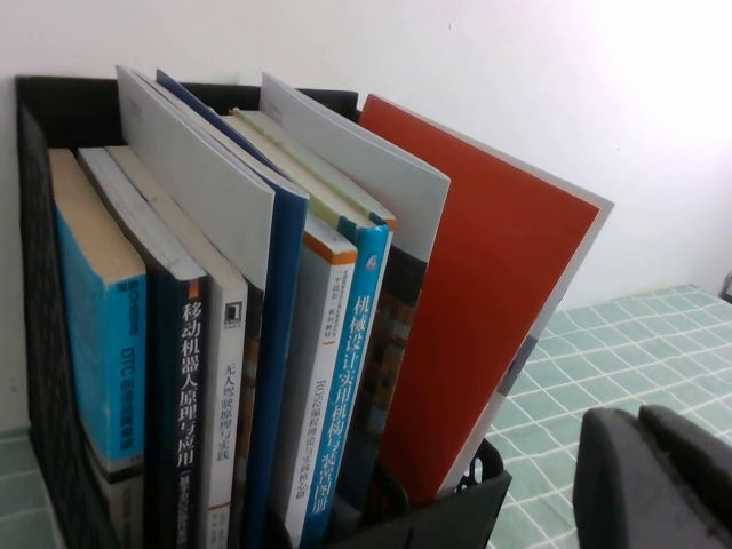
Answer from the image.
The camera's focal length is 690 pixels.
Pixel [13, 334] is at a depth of 513 millimetres.
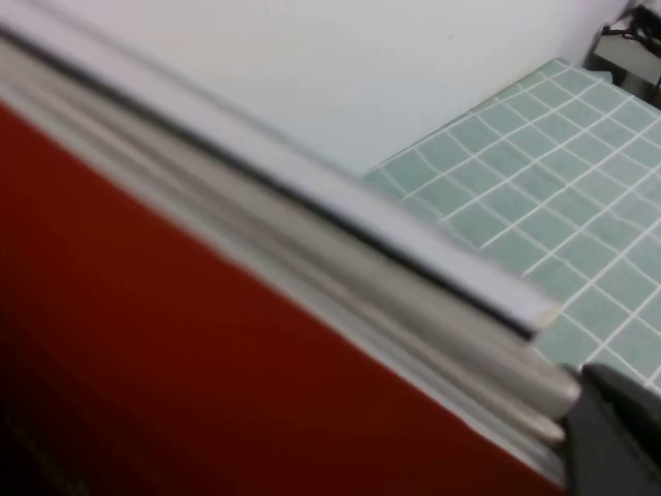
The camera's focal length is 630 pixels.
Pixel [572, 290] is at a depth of 537 millimetres.
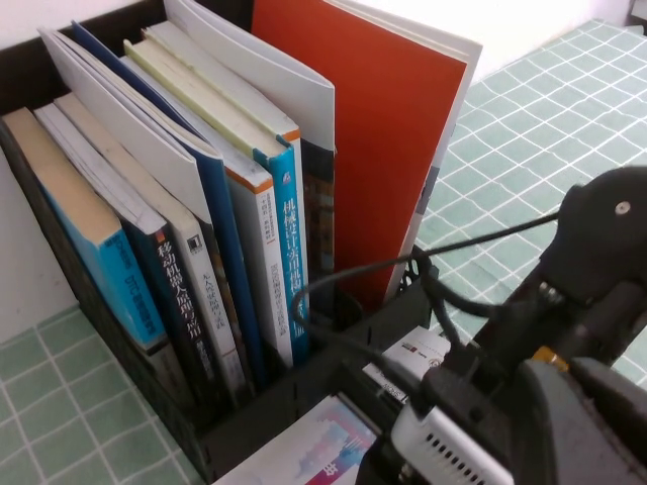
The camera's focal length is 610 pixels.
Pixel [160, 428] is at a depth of 554 millimetres.
